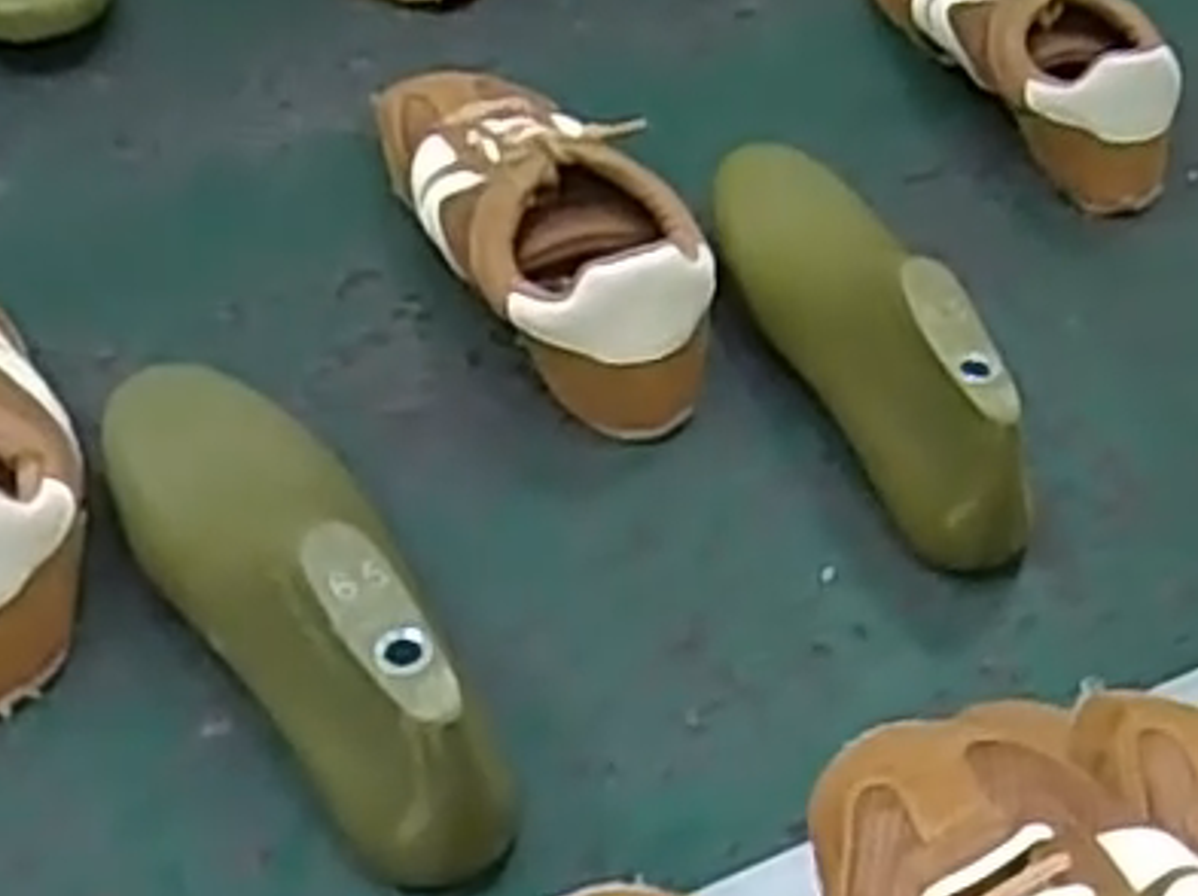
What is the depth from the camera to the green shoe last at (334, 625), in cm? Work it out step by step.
Edges: (136, 371), (498, 866)
True size parallel to the image plane: about 20.2 cm
Size in the image = sqrt((498 - 136)^2 + (866 - 371)^2) = 613 px
Focal length: about 1750 px
Depth = focal length * true size / size in the image = 1750 * 20.2 / 613 = 57.7 cm
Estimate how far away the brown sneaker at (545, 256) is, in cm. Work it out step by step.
Edges: (413, 75), (677, 429)
True size parallel to the image plane: about 18.5 cm
Size in the image = sqrt((677 - 413)^2 + (429 - 75)^2) = 442 px
Depth = focal length * true size / size in the image = 1750 * 18.5 / 442 = 73.2 cm
